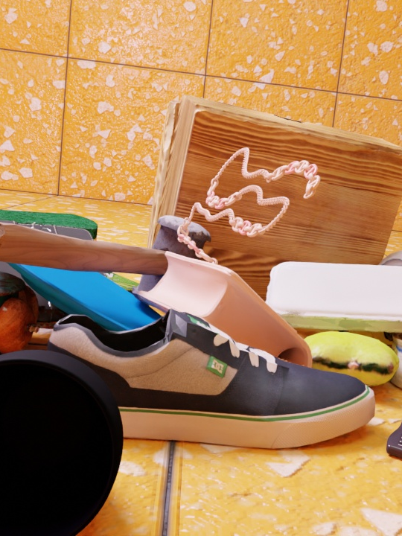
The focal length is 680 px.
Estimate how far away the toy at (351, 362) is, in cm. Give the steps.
Endpoints: (304, 340), (397, 370)
True span ≈ 8.8 cm
Apparent span = sqrt((397 - 304)^2 + (370 - 340)^2) = 98 px
Distance = focal length * true span / apparent span = 680 * 8.8 / 98 = 61.1 cm
